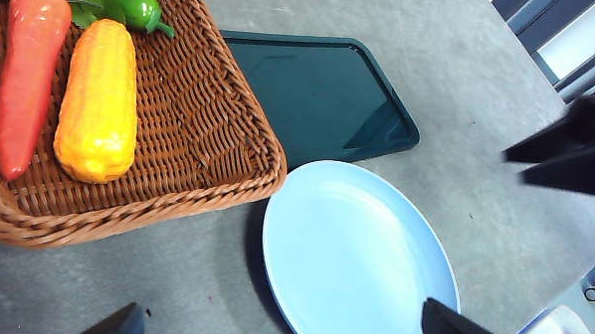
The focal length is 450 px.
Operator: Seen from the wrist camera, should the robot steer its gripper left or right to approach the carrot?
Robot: left
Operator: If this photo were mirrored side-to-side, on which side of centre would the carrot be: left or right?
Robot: right
